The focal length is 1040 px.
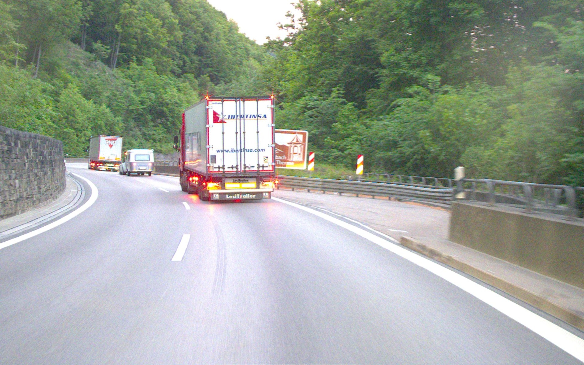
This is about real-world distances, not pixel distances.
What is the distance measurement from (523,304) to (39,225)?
1785cm

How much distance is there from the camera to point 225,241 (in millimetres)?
20630

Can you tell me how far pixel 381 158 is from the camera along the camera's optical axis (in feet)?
220

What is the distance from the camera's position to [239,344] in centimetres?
880

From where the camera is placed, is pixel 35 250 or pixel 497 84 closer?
pixel 35 250

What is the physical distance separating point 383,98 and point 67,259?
5735 cm

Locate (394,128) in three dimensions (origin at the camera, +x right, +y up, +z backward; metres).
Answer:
(6.39, 3.07, -63.98)

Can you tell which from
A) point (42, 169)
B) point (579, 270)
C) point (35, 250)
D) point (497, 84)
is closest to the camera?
point (579, 270)

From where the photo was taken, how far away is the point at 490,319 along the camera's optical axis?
33.1 feet

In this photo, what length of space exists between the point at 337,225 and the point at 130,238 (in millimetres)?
5486

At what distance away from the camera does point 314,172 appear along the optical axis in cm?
6772

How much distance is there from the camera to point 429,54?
6872 cm

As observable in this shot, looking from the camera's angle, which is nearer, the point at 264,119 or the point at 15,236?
the point at 15,236

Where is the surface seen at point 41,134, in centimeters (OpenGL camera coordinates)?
(-825, 147, -3458)

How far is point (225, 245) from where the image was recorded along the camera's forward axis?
1909 cm

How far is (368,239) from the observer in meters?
20.5

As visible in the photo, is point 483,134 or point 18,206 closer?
point 18,206

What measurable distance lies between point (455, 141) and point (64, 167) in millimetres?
21415

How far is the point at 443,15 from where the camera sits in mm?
68975

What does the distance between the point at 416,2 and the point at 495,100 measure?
35.4 ft

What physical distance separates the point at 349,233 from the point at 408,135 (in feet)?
139

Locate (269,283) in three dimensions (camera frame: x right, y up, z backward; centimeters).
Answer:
(-27, -133, -1342)

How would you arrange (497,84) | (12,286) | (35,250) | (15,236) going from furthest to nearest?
(497,84) → (15,236) → (35,250) → (12,286)
